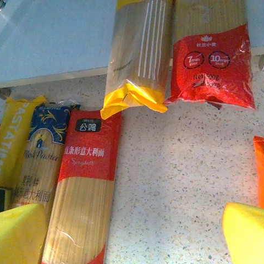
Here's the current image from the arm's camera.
Q1. Report the point-to-point distance between the spot at pixel x=149, y=208 and the spot at pixel x=40, y=78.
1: 11.8 cm
2: 24.7 cm
A1. 2

Q2. The spot at pixel x=40, y=78 farther than the spot at pixel x=227, y=218 by?
1: 102.3 cm
2: 211.9 cm
3: 23.8 cm
4: 49.4 cm
A2. 3

Q3. Quick one: depth of the spot at pixel x=149, y=208?
1: 27.5 cm
2: 12.8 cm
A3. 1

Q4. the depth at the spot at pixel x=105, y=41?
1: 30.7 cm
2: 18.1 cm
A4. 1

Q5. Check whether the distance from the camera to the spot at pixel x=23, y=47 exceeds 20 cm.
1: Yes
2: No
A5. 1

Q6. What's the camera depth reading for the spot at pixel x=34, y=118?
1: 34.3 cm
2: 17.6 cm
A6. 1

